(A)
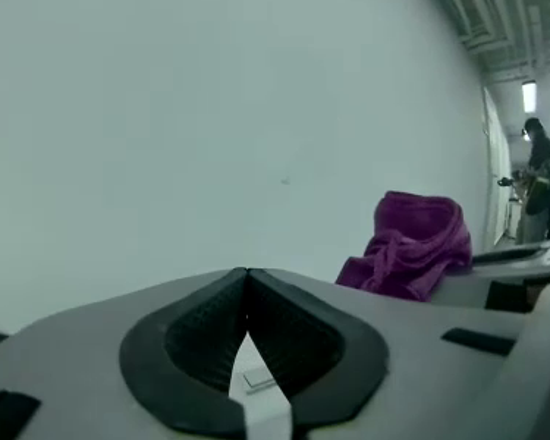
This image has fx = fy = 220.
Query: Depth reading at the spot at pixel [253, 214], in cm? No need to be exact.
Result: 48
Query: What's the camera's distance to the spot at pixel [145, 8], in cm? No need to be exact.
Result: 26
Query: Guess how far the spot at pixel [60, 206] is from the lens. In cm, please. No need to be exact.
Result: 28
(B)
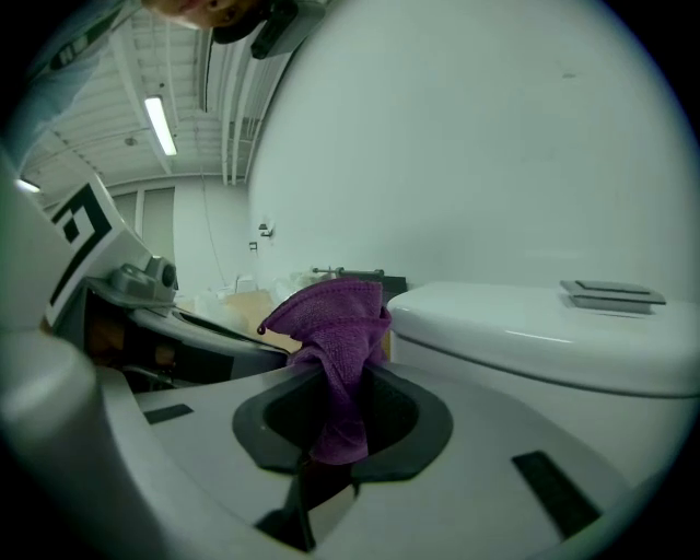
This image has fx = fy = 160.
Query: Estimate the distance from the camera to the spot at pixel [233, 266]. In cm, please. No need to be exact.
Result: 289
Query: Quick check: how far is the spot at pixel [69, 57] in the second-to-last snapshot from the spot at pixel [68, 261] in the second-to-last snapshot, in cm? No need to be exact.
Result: 37
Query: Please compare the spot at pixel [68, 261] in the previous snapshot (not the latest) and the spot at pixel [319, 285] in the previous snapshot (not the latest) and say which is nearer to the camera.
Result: spot at pixel [319, 285] in the previous snapshot (not the latest)
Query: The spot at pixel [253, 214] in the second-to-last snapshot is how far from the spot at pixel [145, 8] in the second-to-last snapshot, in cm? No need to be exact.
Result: 50
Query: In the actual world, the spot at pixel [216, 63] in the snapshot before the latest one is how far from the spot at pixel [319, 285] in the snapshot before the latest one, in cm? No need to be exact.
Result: 46
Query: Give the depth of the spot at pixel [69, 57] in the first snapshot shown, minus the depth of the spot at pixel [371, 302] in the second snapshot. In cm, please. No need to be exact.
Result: 11
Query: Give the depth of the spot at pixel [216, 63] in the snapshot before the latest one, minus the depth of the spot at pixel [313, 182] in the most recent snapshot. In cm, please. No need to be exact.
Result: -31
